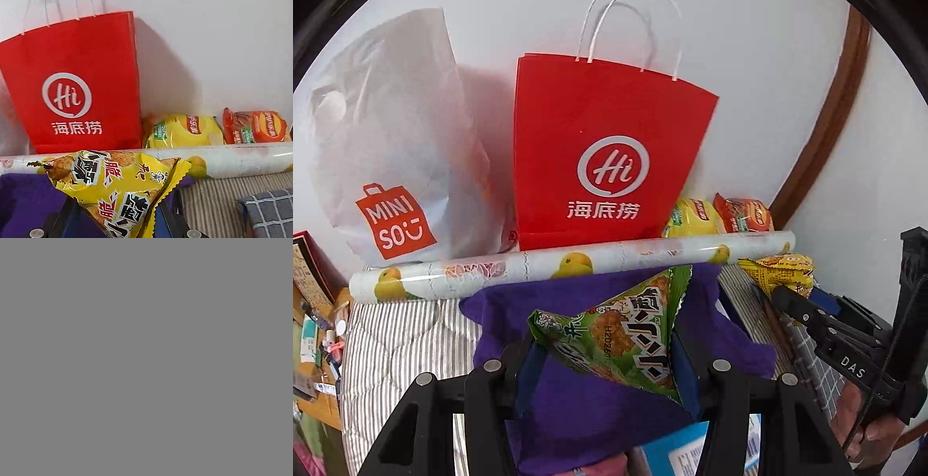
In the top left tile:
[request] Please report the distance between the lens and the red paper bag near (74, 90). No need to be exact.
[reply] 29 cm.
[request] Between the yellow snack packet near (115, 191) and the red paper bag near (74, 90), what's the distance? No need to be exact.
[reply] 23 cm.
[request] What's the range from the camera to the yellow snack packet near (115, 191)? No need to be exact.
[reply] 9 cm.
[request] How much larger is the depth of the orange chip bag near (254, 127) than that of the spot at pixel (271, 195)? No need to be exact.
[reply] 13 cm.
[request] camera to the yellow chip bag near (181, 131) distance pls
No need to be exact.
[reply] 38 cm.
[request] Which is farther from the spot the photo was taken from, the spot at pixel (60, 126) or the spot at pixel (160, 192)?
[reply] The spot at pixel (60, 126).
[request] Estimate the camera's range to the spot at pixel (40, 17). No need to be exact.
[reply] 31 cm.
